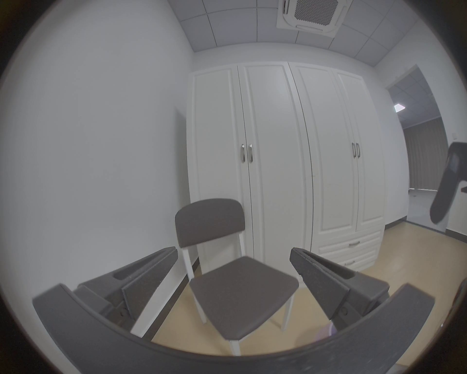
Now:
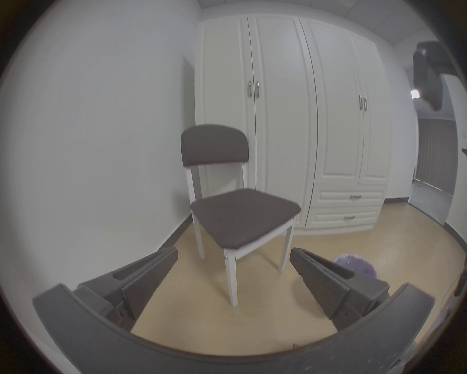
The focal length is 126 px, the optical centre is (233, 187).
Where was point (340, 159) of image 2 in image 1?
[336, 212]
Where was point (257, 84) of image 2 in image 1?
[250, 147]
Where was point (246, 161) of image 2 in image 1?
[243, 229]
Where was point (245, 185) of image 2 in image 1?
[243, 253]
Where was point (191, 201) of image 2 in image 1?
[190, 278]
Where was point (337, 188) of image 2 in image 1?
[335, 240]
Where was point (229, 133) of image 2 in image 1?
[224, 205]
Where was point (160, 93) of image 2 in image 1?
[152, 155]
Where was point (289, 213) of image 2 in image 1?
[289, 291]
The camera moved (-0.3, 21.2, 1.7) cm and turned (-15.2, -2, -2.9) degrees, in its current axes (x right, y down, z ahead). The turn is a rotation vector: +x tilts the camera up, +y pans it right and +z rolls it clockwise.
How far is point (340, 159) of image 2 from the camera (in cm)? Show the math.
In image 1: (336, 212)
Lens distortion: too large to triangulate
Depth ≈ 68.6 cm
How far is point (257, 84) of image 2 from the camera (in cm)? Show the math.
In image 1: (250, 147)
Lens distortion: too large to triangulate
Depth ≈ 63.9 cm
